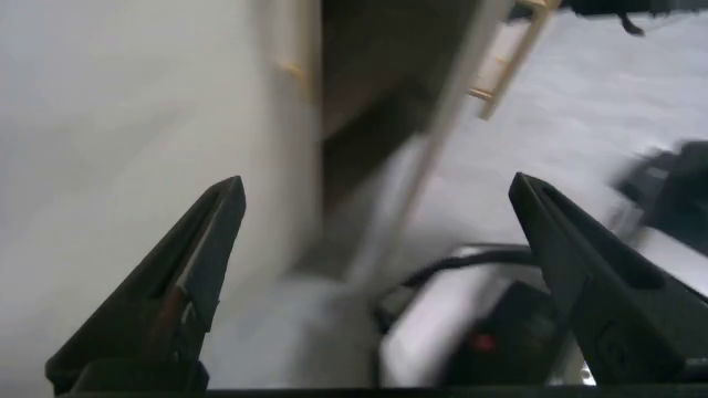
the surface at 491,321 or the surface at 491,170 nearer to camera The surface at 491,321, I think.
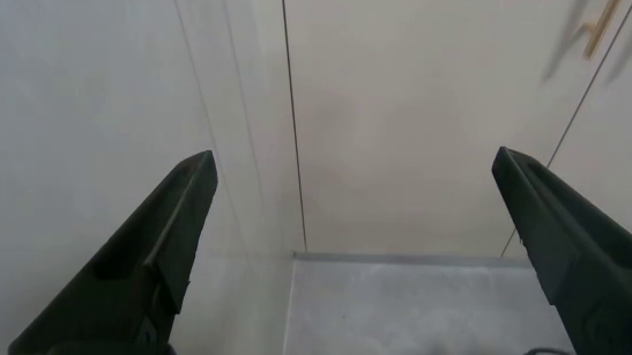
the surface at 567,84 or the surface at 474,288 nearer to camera The surface at 567,84, I think.
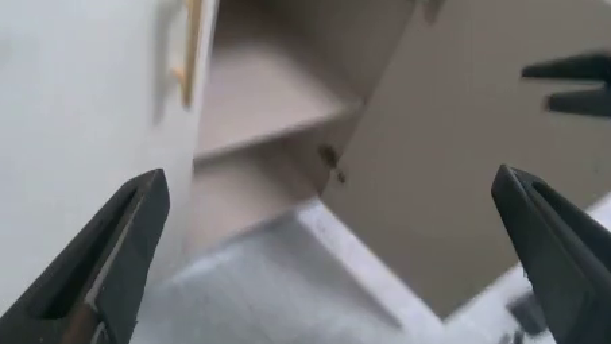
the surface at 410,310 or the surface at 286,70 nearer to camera The surface at 286,70, I think.
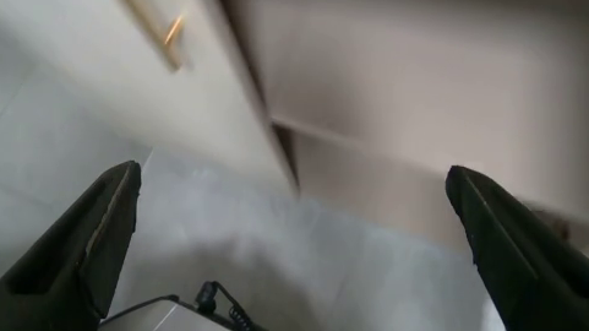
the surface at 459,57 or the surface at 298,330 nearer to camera The surface at 459,57, I think.
